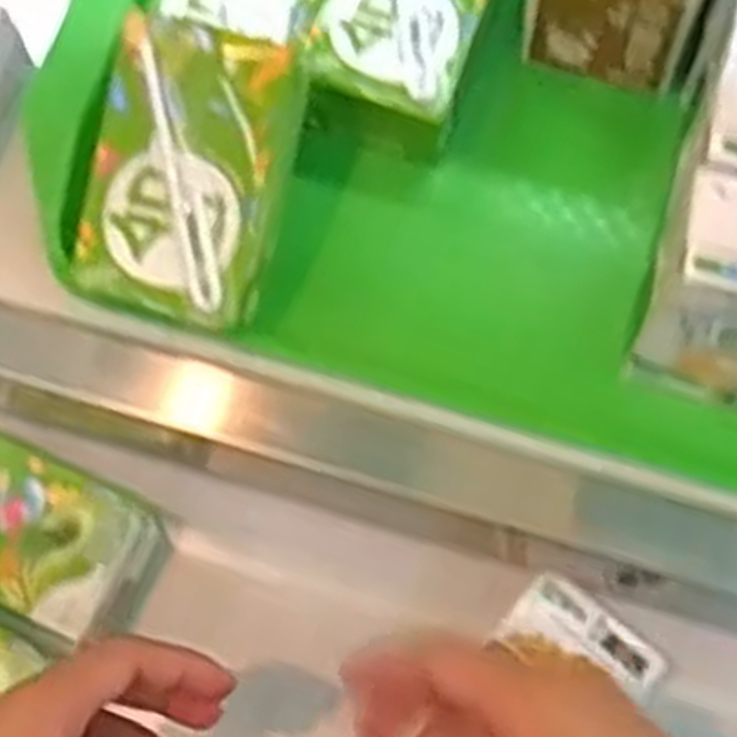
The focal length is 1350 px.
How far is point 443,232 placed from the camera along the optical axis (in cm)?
56.7

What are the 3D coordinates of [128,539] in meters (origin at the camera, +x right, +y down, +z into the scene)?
(-0.104, 0.074, 0.596)

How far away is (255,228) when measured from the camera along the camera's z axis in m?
0.500

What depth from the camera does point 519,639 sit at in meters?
0.568

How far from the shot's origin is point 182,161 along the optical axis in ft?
1.622

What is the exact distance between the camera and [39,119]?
552mm

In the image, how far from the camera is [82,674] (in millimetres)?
451

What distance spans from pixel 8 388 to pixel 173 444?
79mm

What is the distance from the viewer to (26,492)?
23.68 inches

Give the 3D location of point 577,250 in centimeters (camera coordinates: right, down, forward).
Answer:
(8.7, -4.9, 55.7)

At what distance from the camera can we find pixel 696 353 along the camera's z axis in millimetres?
484

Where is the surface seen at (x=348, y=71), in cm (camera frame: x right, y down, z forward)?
(-0.8, -11.8, 53.1)

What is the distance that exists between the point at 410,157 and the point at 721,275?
0.168 m

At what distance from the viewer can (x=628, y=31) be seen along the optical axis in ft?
1.775
